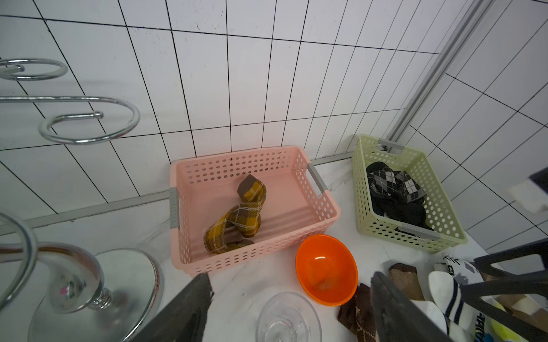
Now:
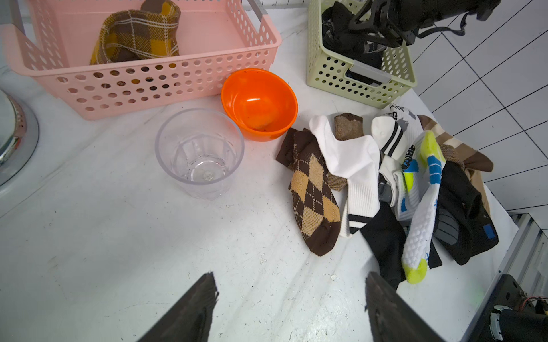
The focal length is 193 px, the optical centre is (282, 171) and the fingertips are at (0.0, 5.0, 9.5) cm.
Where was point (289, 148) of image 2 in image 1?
[350, 309]
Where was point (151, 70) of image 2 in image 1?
[248, 252]
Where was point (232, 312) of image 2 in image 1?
out of view
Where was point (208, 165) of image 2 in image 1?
[279, 326]
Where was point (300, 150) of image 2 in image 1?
[364, 318]
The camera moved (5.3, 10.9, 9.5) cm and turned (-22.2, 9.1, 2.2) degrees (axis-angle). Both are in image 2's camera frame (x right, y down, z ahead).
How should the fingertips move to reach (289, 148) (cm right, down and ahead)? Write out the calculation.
Same point in image 1: (350, 309)
Lens distortion: small, but non-square pixels can throw off triangulation
Depth by eye: about 31.1 cm
Right of the camera: about 1.0 cm
Down from the camera: about -3.6 cm
Offset = (right, down, depth) - fingertips = (1.0, -3.6, 31.1) - (0.0, 5.0, 9.5) = (1.0, -8.6, 21.6) cm
Is that point where the fingertips would close? no
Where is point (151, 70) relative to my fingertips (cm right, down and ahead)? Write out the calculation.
Same point in image 1: (248, 252)
Lens distortion: small, but non-square pixels can throw off triangulation
Depth by eye: about 23.1 cm
Right of the camera: about -15.8 cm
Down from the camera: about -11.4 cm
Offset = (right, down, depth) - fingertips = (-15.8, -11.4, 23.1) - (0.0, 5.0, 9.5) = (-15.8, -16.4, 13.6) cm
Is that point where the fingertips would close? no
